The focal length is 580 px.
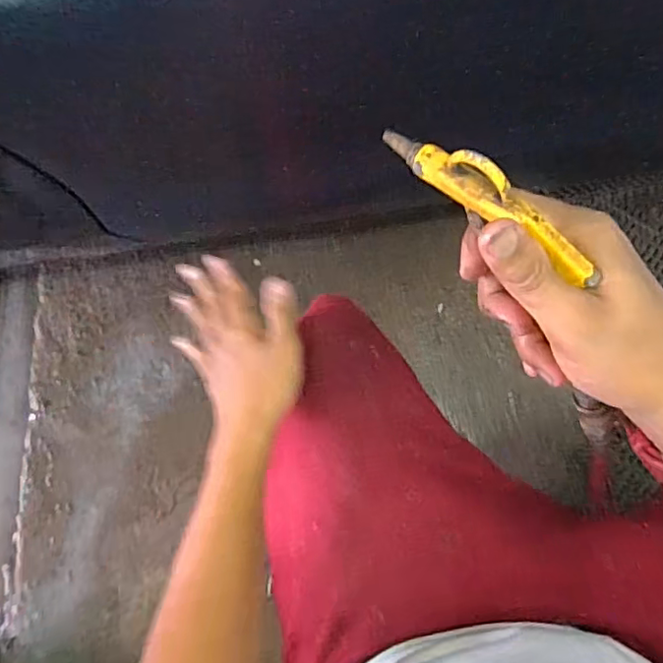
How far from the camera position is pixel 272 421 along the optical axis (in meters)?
0.513

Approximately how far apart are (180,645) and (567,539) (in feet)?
1.062

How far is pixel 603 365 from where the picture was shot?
0.247 m

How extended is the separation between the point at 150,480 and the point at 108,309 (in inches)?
11.51

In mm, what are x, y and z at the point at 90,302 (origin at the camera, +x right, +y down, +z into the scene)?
(-397, -62, 1057)

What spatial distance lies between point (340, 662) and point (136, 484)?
1.761ft

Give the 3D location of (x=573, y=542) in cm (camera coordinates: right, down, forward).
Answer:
(22.1, 18.4, 52.8)

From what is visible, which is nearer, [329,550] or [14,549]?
[329,550]

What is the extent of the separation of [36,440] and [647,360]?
977 millimetres

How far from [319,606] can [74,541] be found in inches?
21.64

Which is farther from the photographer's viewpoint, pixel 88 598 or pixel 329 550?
pixel 88 598

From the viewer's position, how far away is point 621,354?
0.246 metres

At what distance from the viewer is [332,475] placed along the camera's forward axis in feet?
1.880

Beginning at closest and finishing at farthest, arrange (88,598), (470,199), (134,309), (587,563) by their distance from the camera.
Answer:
(470,199) < (587,563) < (88,598) < (134,309)

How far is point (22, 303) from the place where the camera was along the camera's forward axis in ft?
3.529

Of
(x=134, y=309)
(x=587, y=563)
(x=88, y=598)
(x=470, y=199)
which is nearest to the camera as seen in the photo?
(x=470, y=199)

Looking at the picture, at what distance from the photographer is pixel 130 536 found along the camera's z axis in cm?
95.9

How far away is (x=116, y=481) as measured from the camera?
0.983 m

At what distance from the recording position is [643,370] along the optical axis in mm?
251

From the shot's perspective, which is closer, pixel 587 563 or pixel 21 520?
pixel 587 563

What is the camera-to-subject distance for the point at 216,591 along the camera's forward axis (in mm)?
459

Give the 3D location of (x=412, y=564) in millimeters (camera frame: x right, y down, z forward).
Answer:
(78, 200, 547)
